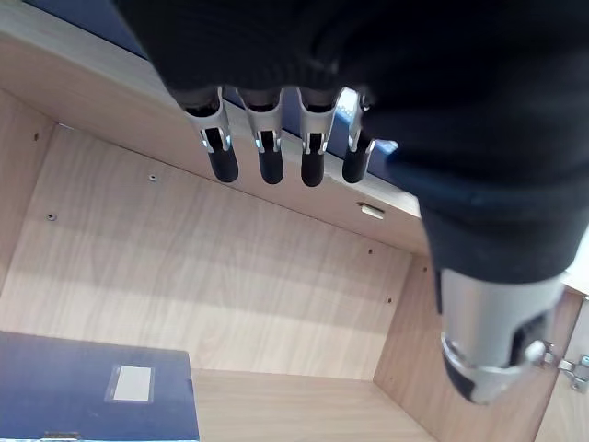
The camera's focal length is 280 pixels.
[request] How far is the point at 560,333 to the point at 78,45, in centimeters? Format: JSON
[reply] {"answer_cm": 70.0}
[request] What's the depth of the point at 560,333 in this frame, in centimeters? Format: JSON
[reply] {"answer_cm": 46.5}
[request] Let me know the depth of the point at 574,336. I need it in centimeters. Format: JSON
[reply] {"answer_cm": 45.0}
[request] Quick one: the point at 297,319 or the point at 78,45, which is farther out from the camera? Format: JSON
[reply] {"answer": "point at 297,319"}
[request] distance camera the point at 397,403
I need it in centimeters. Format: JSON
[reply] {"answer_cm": 64.9}
